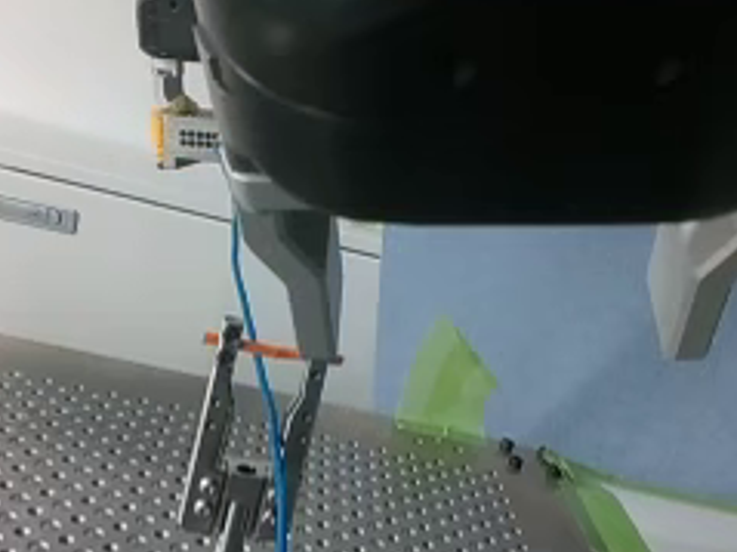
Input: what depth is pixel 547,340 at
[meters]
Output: It's roughly 0.983m from the lens.
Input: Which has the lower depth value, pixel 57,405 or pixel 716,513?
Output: Pixel 57,405 is closer to the camera.
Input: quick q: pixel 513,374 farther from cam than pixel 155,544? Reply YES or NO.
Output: YES
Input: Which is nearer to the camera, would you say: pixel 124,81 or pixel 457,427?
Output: It's pixel 457,427.
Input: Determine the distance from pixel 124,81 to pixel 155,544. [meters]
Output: About 0.995m, straight-line.
